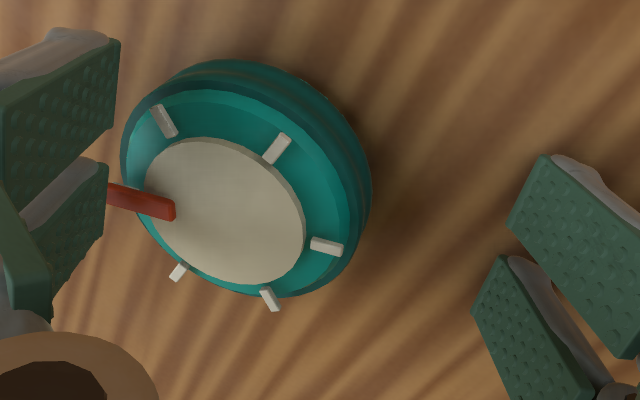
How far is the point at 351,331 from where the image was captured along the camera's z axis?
187mm

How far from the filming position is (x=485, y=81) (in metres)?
0.124

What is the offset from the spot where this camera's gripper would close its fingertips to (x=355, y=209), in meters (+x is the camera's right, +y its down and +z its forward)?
(0.009, 0.002, 0.002)

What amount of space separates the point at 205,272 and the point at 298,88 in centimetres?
5.8

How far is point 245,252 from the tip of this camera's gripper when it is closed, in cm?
2.5

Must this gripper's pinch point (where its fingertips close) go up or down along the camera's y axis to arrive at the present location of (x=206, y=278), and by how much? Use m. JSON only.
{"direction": "down", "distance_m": 0.022}

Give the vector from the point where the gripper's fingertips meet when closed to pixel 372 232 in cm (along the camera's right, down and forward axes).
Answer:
(1.6, 0.9, 3.0)

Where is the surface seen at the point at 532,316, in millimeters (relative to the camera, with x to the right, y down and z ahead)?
(48, 27, 122)

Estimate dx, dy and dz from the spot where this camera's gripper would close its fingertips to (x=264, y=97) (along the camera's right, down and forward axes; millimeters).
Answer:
(-12, -24, -8)

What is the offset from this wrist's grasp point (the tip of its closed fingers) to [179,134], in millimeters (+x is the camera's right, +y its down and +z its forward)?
(-34, -16, 0)

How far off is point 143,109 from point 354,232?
0.061 metres

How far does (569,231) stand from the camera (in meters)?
0.113

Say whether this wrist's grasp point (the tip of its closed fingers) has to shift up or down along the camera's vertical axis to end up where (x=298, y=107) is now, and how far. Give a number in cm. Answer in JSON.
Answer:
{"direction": "up", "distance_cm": 2.2}

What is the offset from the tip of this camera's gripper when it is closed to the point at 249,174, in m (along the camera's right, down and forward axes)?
(-0.016, -0.007, -0.005)

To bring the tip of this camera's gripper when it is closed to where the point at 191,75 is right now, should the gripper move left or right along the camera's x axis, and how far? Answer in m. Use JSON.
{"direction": "left", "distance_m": 0.030}

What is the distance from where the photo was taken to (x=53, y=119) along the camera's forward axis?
91mm

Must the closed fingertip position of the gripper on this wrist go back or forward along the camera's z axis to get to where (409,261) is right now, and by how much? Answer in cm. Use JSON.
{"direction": "forward", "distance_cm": 3.2}

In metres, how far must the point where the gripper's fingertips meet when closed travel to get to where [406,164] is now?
0.029

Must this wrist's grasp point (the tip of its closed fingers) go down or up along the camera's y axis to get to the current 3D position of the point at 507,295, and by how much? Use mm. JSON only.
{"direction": "down", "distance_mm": 23}

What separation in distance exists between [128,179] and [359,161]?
0.063 metres
